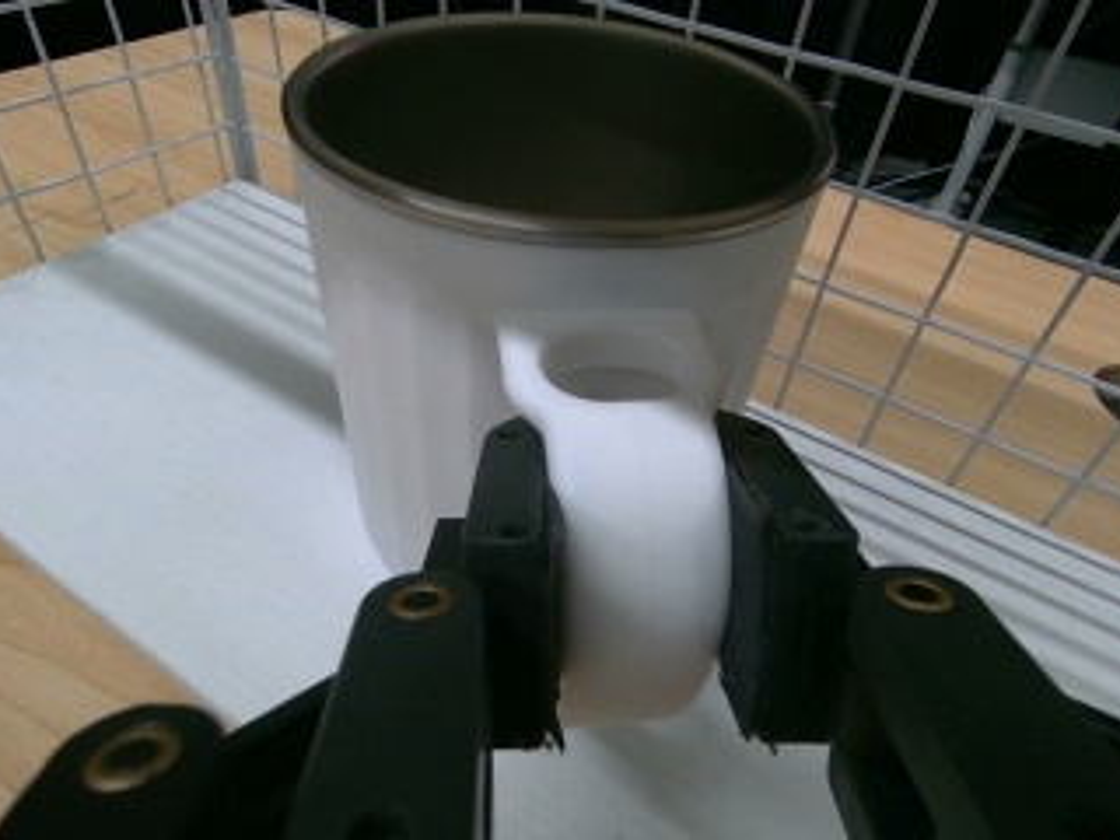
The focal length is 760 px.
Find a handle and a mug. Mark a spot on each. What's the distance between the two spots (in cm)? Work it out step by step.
Handle: at (638, 593), depth ≈ 7.6 cm
Mug: at (561, 166), depth ≈ 17.3 cm
Gap in the image plane ≈ 7.5 cm
Depth gap = 17.3 - 7.6 = 9.7 cm
Total distance = √(gap in the image plane² + depth gap²) = √(7.5² + 9.7²) = 12.3 cm
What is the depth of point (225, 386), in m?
0.214
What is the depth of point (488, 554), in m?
0.068
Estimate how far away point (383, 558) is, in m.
0.173
